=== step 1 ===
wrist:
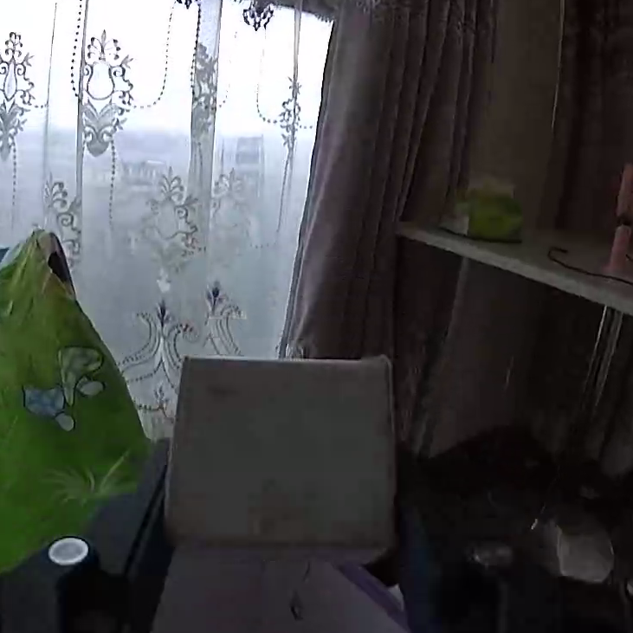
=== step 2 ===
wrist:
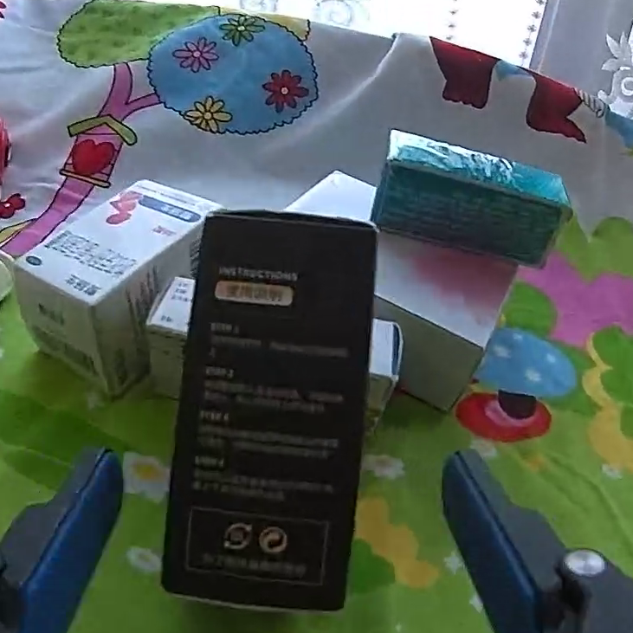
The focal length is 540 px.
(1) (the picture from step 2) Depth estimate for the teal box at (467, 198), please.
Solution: 16.7 cm
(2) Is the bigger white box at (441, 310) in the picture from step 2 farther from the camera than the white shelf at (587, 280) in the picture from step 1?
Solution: no
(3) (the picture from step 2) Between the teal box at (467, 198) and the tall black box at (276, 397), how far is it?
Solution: 10.6 cm
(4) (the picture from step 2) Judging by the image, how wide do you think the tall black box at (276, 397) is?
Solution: 3.6 cm
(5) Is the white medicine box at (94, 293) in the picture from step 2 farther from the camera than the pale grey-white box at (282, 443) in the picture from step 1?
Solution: yes
